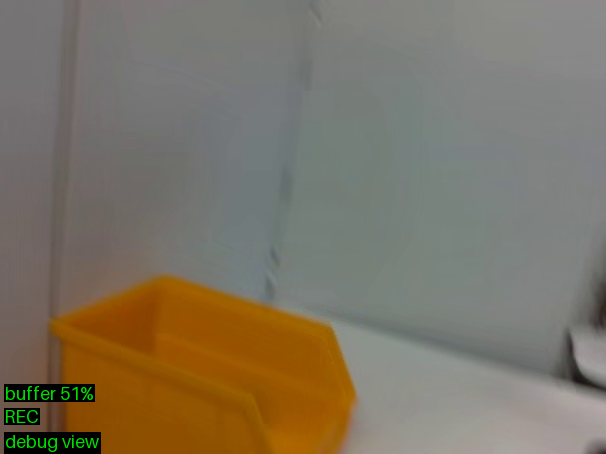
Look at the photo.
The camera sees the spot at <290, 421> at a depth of 52.5 cm.
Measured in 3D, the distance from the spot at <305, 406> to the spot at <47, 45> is 35.4 cm.
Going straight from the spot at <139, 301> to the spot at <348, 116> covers 39.2 cm.
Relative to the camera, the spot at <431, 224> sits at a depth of 77.3 cm.
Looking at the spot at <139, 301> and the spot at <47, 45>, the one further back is the spot at <139, 301>.
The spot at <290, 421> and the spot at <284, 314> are 9.7 cm apart.
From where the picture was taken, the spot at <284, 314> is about 52.2 cm away.
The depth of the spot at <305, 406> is 51.7 cm.
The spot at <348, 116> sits 77.8 cm from the camera.
